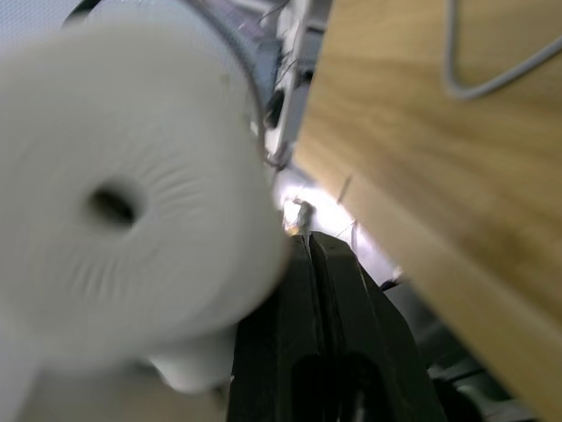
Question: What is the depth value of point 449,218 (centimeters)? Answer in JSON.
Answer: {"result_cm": 28.6}

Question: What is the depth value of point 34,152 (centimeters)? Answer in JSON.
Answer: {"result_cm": 6.3}

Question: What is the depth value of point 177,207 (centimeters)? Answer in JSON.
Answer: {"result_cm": 6.4}

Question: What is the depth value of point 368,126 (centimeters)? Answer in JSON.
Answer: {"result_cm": 42.7}

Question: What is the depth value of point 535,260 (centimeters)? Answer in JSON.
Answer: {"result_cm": 21.8}

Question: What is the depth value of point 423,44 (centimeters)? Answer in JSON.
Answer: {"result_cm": 34.7}

